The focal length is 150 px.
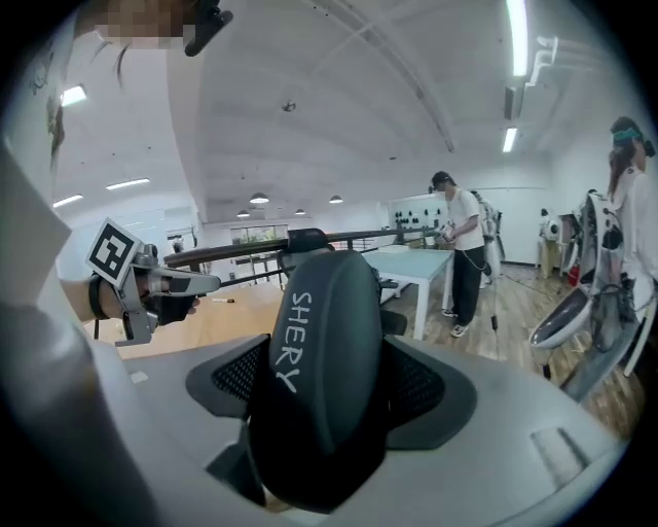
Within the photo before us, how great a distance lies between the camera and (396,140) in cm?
321.2

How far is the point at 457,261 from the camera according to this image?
50.00 inches

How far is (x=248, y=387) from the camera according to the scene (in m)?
0.07

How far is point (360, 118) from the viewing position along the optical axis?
8.148 feet

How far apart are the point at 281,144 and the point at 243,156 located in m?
1.01

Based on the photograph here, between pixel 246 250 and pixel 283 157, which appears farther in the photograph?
pixel 283 157

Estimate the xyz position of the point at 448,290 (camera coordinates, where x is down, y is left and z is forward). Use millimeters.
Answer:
(377, -1480, 1610)

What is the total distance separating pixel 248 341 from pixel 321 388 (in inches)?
2.10

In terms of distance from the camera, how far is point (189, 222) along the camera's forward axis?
10.689 feet

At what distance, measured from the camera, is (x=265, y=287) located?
34.57 inches

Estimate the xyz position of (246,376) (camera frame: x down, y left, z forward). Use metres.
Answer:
(0.068, 0.048, 0.071)

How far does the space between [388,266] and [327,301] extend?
124.2cm

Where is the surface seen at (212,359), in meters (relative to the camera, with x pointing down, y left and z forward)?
(0.049, 0.058, 0.058)

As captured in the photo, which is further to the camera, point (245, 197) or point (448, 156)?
point (245, 197)

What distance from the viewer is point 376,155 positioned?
13.002 ft

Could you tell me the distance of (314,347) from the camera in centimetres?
7.3

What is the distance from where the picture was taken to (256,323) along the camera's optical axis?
0.50 metres

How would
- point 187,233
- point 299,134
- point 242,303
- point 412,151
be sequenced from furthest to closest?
point 412,151, point 187,233, point 299,134, point 242,303

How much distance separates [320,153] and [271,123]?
1639 millimetres

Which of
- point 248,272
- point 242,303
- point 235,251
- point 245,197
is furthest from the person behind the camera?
point 248,272

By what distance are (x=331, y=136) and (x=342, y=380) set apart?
416.3cm

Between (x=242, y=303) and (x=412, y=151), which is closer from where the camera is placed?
(x=242, y=303)

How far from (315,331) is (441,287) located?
9.566 ft
